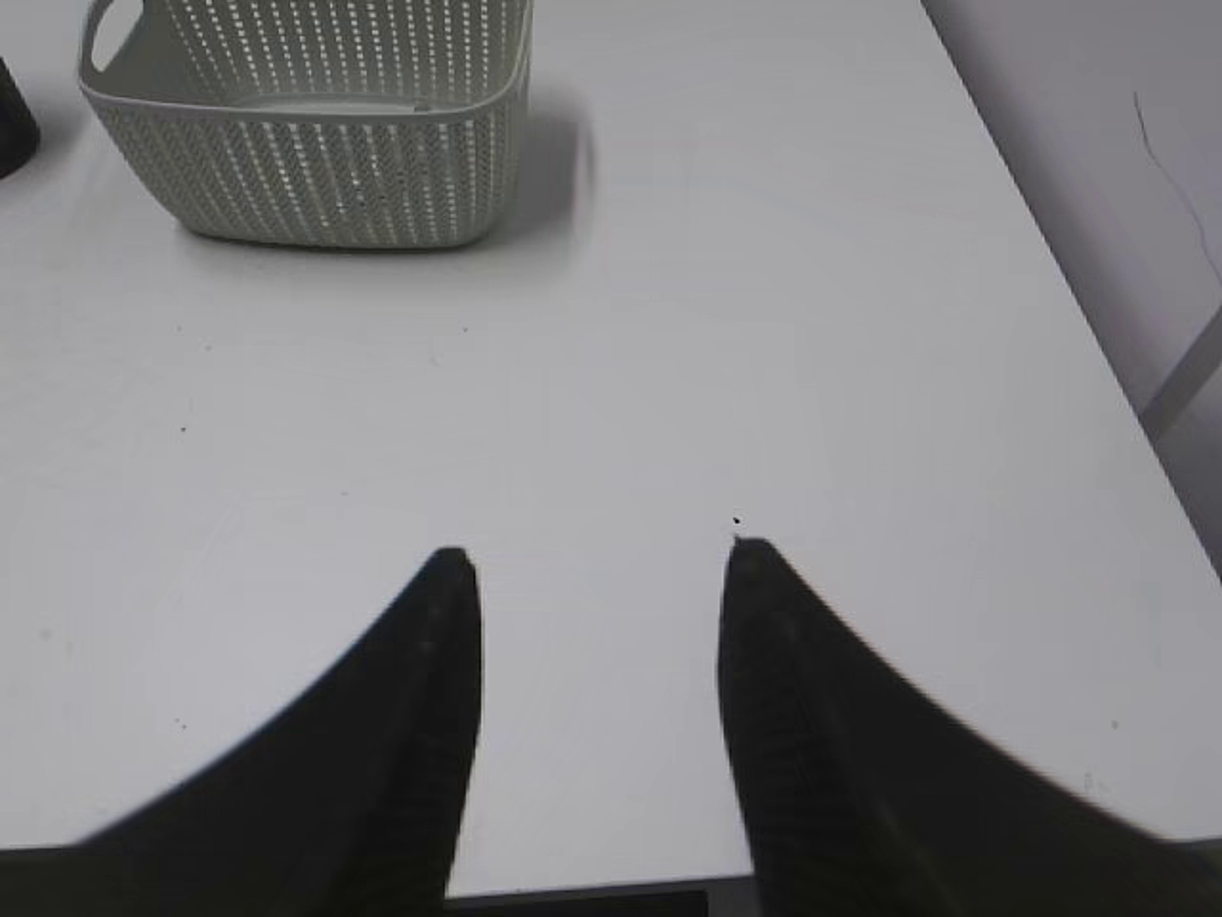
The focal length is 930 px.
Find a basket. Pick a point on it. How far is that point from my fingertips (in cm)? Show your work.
Where the fingertips would meet: pixel (606, 619), depth ≈ 12.1 cm
Basket: pixel (287, 123), depth ≈ 41.1 cm
Ahead = object depth - fingertip depth = 41.1 - 12.1 = 29.0 cm
Right of the fingertips ≈ -14.2 cm
Down from the fingertips ≈ -15.6 cm
Straight-line distance = √(ahead² + right² + down²) = √(29.0² + (-14.2)² + (-15.6)²) = 35.9 cm
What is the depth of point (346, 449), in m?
0.408
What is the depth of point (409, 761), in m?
0.081
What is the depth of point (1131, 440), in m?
0.415
